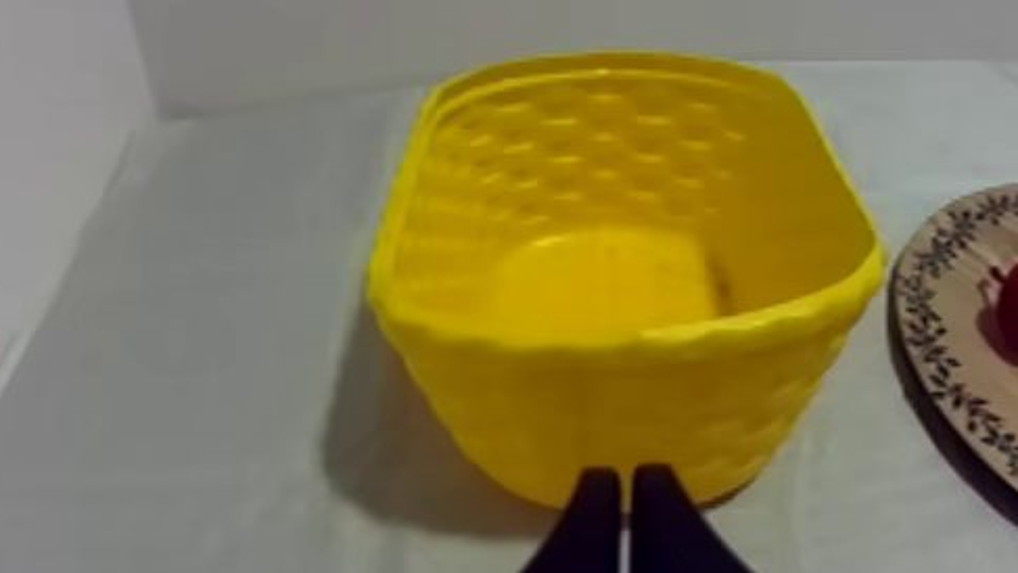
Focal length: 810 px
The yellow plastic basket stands 4.4 in high.
